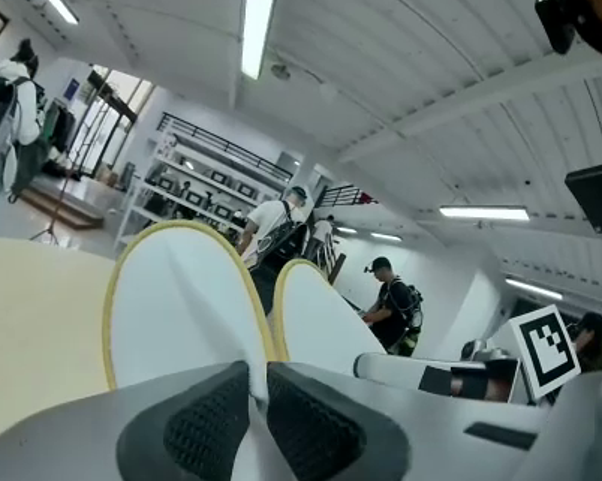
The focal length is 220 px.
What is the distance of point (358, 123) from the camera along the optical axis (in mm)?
2929

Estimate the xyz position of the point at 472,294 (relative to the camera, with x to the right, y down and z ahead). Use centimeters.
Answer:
(348.6, 103.4, 406.3)

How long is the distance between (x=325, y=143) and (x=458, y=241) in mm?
3571

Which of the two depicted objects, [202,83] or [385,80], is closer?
[385,80]

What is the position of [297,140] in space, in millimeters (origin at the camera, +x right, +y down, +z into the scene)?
(-35, -1745, 3799)

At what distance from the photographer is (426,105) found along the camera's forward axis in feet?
6.767

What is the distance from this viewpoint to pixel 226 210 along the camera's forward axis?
10.686 ft

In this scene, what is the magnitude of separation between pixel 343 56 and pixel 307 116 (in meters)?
1.398

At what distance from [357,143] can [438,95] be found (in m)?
1.587

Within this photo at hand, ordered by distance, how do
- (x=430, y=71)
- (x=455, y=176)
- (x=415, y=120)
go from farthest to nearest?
(x=455, y=176)
(x=415, y=120)
(x=430, y=71)

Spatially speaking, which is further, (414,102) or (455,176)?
(455,176)

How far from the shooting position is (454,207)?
2806mm

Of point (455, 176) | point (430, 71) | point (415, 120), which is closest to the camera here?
point (430, 71)

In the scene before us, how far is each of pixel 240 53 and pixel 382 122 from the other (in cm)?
180.7

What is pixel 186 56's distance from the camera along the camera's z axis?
2.565 metres

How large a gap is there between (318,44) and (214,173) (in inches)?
84.84

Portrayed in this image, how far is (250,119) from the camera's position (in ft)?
11.711

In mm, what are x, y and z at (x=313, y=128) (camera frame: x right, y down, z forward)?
(240, -1832, 3542)

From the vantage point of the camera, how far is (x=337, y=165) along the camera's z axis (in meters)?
4.024

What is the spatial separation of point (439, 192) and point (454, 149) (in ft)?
3.914

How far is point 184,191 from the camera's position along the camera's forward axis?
3003 mm

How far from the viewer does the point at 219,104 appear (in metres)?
3.388

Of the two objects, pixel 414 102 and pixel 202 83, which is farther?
pixel 202 83
